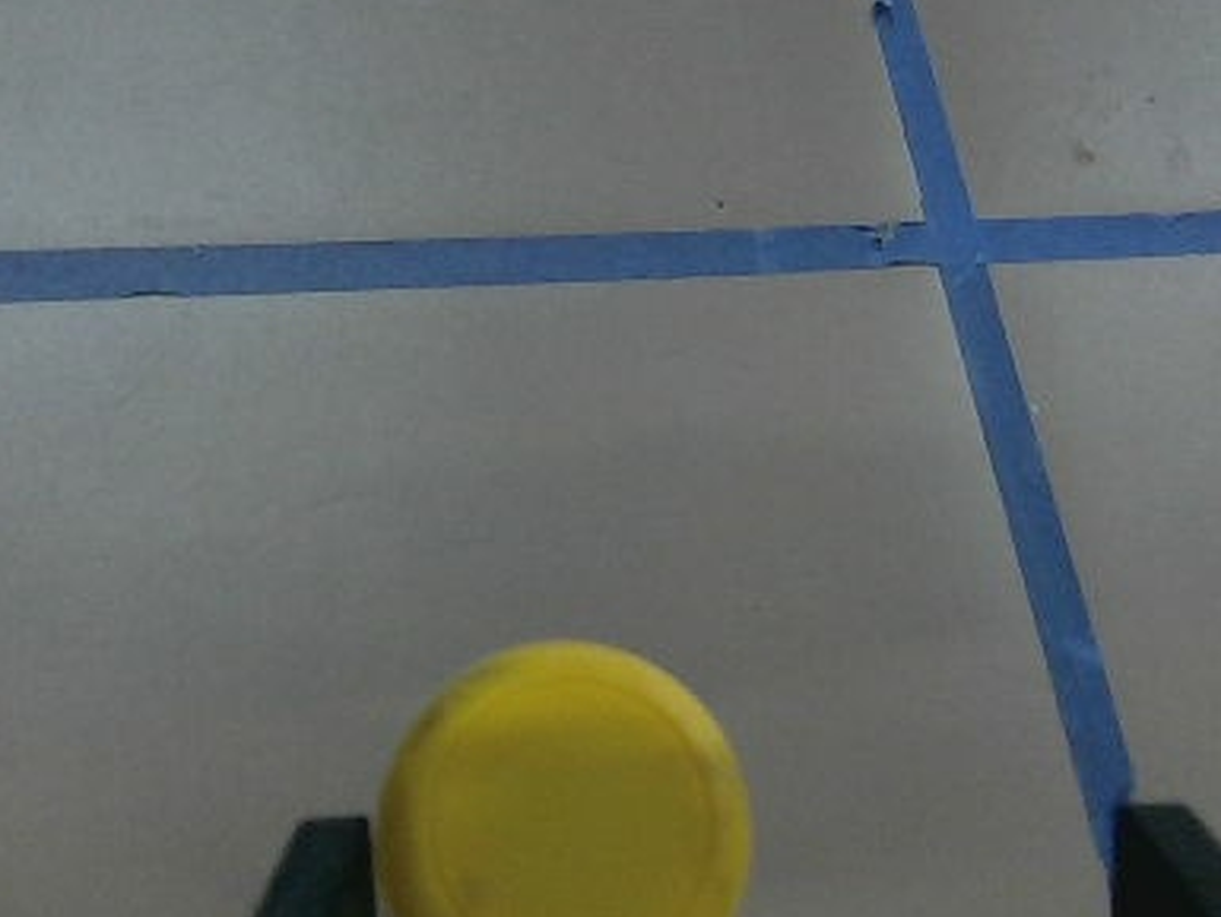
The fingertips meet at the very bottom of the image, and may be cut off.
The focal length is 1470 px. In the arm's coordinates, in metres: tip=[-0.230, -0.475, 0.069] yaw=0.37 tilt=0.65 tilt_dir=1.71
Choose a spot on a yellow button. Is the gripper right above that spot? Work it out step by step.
Yellow button: pixel (562, 832)
Where the gripper would land: (738, 881)
Error right in the picture: about -0.020 m
Error up in the picture: about 0.003 m
Picture right, in the arm's axes = (cos(yaw), sin(yaw)) = (cos(0.37), sin(0.37)) = (0.932, 0.362)
Picture up, in the arm's axes = (-sin(yaw), cos(yaw)) = (-0.362, 0.932)
Move = error right * picture right + error up * picture up = -0.020 * (0.932, 0.362) + 0.003 * (-0.362, 0.932) = (-0.020, -0.004) m
Target = tip + move = (-0.230, -0.475) + (-0.020, -0.004) = (-0.250, -0.479) m
Distance to move = sqrt((-0.020)^2 + (-0.004)^2) = 0.02040 m
Lined up (within 0.02 m)? 0.02040 >= 0.02, so no
